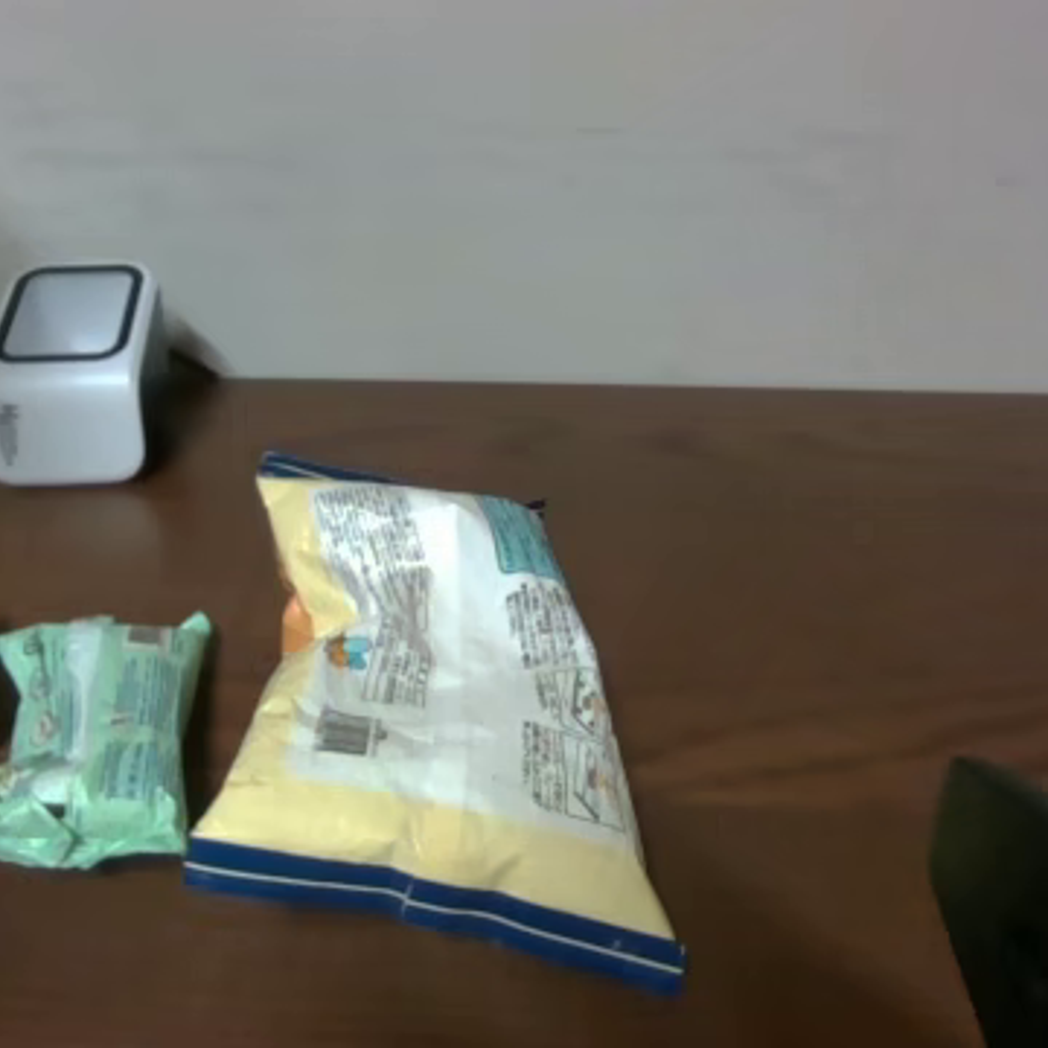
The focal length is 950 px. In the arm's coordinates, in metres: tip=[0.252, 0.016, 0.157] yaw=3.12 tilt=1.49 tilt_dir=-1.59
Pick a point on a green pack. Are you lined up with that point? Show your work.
Green pack: at (77, 804)
Spot straight below the gripper: below the picture
Offset right in the picture: about -0.106 m
Offset up in the picture: about 0.134 m
Picture right, in the arm's axes = (cos(yaw), sin(yaw)) = (cos(3.12), sin(3.12)) = (-1.000, 0.022)
Picture up, in the arm's axes = (-sin(yaw), cos(yaw)) = (-0.022, -1.000)
Move = offset right * picture right + offset up * picture up = -0.106 * (-1.000, 0.022) + 0.134 * (-0.022, -1.000) = (0.103, -0.136) m
New position = tip + move = (0.252, 0.016) + (0.103, -0.136) = (0.355, -0.120) m
Distance to move = sqrt(0.103^2 + (-0.136)^2) = 0.171 m
Lined up (within 0.02 m)? 0.171 >= 0.02, so no
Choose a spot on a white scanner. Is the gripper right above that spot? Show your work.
White scanner: at (71, 362)
Spot straight below the gripper: below the picture
Offset right in the picture: about -0.189 m
Offset up in the picture: about 0.393 m
Picture right, in the arm's axes = (cos(yaw), sin(yaw)) = (cos(3.12), sin(3.12)) = (-1.000, 0.022)
Picture up, in the arm's axes = (-sin(yaw), cos(yaw)) = (-0.022, -1.000)
Move = offset right * picture right + offset up * picture up = -0.189 * (-1.000, 0.022) + 0.393 * (-0.022, -1.000) = (0.180, -0.397) m
New position = tip + move = (0.252, 0.016) + (0.180, -0.397) = (0.432, -0.381) m
Distance to move = sqrt(0.180^2 + (-0.397)^2) = 0.436 m
Lined up (within 0.02 m)? 0.436 >= 0.02, so no
